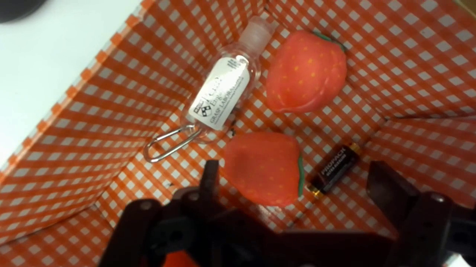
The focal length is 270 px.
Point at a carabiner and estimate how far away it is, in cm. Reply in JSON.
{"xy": [153, 160], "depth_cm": 20.3}
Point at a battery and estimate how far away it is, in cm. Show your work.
Location: (344, 158)
Edge pixels: (313, 193), (357, 144)
Span in the image = sqrt((357 - 313)**2 + (193 - 144)**2) = 66 px
Actual span ~ 4.9 cm
Depth = focal length * actual span / span in the image = 270 * 4.9 / 66 = 20.0 cm
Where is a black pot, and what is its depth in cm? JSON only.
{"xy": [19, 11], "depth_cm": 21.2}
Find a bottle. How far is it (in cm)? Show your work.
Location: (207, 117)
Edge pixels: (178, 148), (272, 26)
Span in the image = sqrt((272 - 178)**2 + (148 - 26)**2) = 154 px
Actual span ~ 10.9 cm
Depth = focal length * actual span / span in the image = 270 * 10.9 / 154 = 19.1 cm
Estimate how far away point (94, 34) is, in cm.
22.7
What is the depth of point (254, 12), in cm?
19.9
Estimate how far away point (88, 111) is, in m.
0.142
